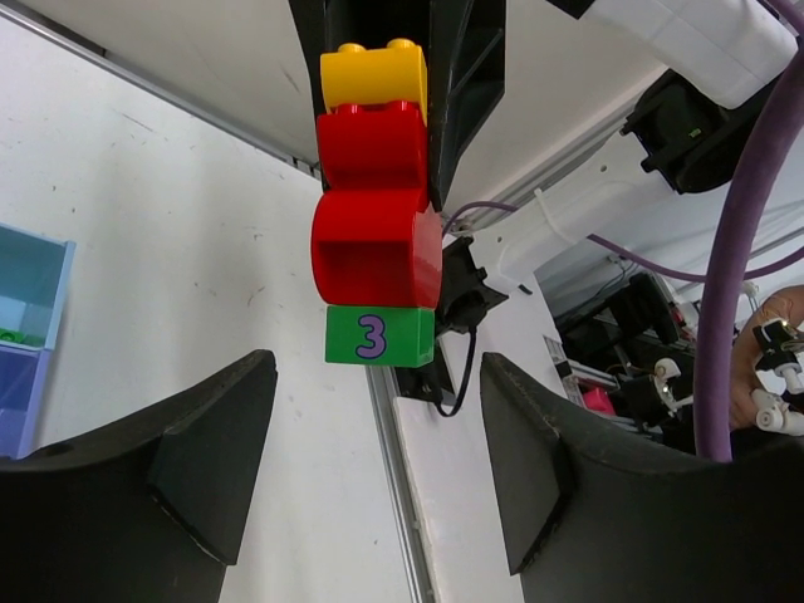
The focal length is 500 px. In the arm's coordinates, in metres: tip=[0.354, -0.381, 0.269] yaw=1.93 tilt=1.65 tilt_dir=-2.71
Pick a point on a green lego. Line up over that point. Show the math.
Green lego: at (364, 336)
Going straight down, the gripper lands at: (79, 564)
Error right in the image ~ -0.002 m
Error up in the image ~ 0.011 m
Image right, in the arm's axes = (cos(yaw), sin(yaw)) = (cos(1.93), sin(1.93)) = (-0.352, 0.936)
Image up, in the arm's axes = (-sin(yaw), cos(yaw)) = (-0.936, -0.352)
Move = error right * image right + error up * image up = -0.002 * (-0.352, 0.936) + 0.011 * (-0.936, -0.352) = (-0.010, -0.006) m
New position = tip + move = (0.354, -0.381) + (-0.010, -0.006) = (0.344, -0.387) m
Length of the move = sqrt((-0.010)**2 + (-0.006)**2) = 0.012 m
Already lined up (within 0.02 m)? 0.012 < 0.02, so yes
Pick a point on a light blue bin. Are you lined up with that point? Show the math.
Light blue bin: at (34, 263)
Going straight down, the gripper lands at: (79, 564)
Error right in the image ~ -0.106 m
Error up in the image ~ 0.136 m
Image right, in the arm's axes = (cos(yaw), sin(yaw)) = (cos(1.93), sin(1.93)) = (-0.352, 0.936)
Image up, in the arm's axes = (-sin(yaw), cos(yaw)) = (-0.936, -0.352)
Move = error right * image right + error up * image up = -0.106 * (-0.352, 0.936) + 0.136 * (-0.936, -0.352) = (-0.090, -0.147) m
New position = tip + move = (0.354, -0.381) + (-0.090, -0.147) = (0.264, -0.528) m
Length of the move = sqrt((-0.090)**2 + (-0.147)**2) = 0.172 m
Lined up (within 0.02 m)? 0.172 >= 0.02, so no
